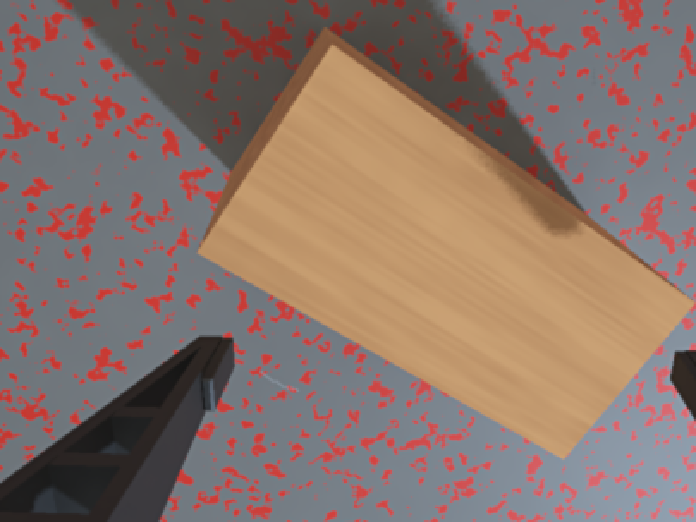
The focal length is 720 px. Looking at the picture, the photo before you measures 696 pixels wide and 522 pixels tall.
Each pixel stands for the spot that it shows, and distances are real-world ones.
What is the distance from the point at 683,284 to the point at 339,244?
0.143 m

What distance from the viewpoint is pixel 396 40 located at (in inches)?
8.04

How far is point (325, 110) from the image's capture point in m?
0.141

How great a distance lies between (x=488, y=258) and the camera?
15.4cm

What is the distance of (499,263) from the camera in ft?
0.506

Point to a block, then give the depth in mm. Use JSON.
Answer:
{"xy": [437, 251], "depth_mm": 153}

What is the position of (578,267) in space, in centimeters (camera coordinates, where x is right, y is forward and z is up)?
(5.1, 15.5, -0.1)

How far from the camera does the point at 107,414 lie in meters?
0.119

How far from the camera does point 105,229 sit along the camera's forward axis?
22.0 cm

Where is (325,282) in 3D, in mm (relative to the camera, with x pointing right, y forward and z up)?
(-4, 154, -4)

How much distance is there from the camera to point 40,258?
0.222 metres

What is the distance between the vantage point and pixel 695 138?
0.218 m
